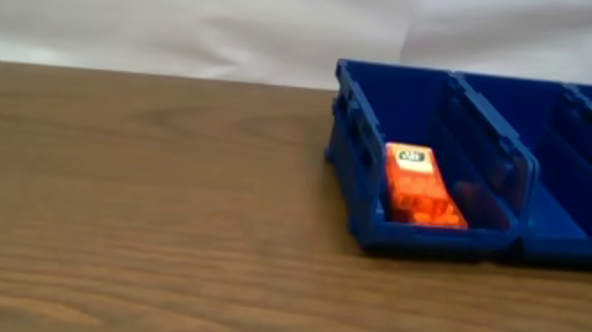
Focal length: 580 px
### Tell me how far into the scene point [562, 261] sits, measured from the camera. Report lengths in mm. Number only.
431

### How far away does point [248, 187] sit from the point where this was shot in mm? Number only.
450

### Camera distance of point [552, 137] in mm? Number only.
522

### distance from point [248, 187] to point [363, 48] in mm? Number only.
240

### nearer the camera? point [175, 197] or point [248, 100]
point [175, 197]

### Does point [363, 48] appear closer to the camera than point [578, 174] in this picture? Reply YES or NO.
NO

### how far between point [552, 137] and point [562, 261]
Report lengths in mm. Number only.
132

